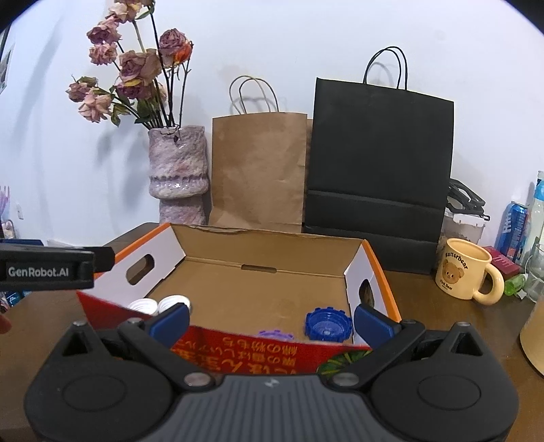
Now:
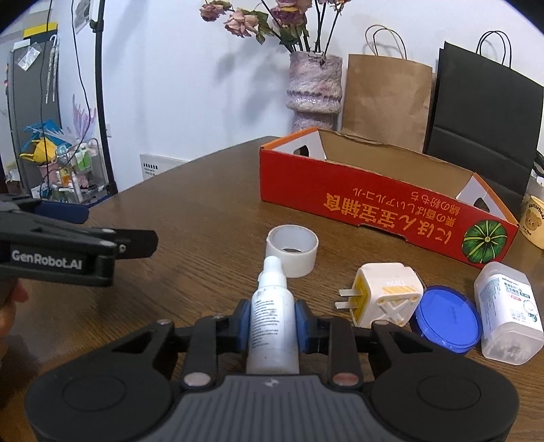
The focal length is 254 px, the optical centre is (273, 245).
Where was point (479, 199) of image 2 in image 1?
[366, 281]
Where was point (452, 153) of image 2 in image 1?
[335, 217]
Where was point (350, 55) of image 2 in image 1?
[214, 119]
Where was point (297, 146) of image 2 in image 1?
[135, 260]
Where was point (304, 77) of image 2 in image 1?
[159, 159]
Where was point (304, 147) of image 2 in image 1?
[148, 256]
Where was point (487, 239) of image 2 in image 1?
hidden
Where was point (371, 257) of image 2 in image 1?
hidden
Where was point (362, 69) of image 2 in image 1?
[225, 135]
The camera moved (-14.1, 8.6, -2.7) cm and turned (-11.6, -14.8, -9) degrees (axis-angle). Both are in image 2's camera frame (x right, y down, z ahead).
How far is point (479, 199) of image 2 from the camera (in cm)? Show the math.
Match in image 1: (366, 281)
Lens distortion: too large to triangulate
Estimated depth: about 30.0 cm
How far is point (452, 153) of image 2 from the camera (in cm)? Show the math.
Match in image 1: (335, 217)
Lens distortion: too large to triangulate
Estimated depth: about 39.7 cm
